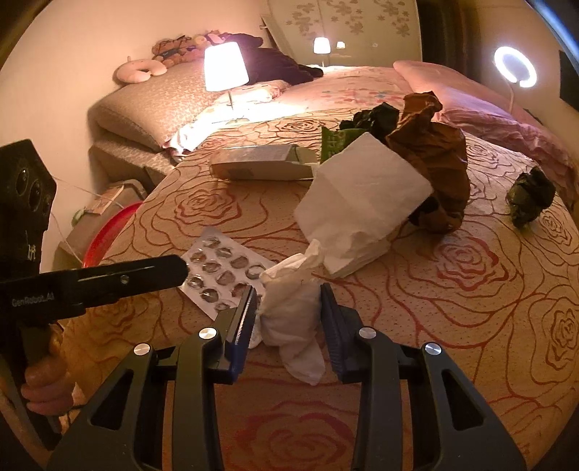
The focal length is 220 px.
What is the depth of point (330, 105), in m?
0.769
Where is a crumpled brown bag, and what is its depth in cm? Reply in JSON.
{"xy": [434, 170], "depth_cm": 11.4}
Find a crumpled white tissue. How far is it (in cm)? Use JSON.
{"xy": [293, 312], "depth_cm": 10.3}
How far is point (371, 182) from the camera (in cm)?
12.0
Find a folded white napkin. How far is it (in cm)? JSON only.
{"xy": [358, 203], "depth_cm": 12.3}
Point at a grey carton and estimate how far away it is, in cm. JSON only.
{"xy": [261, 163], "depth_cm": 19.1}
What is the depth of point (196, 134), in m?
0.827
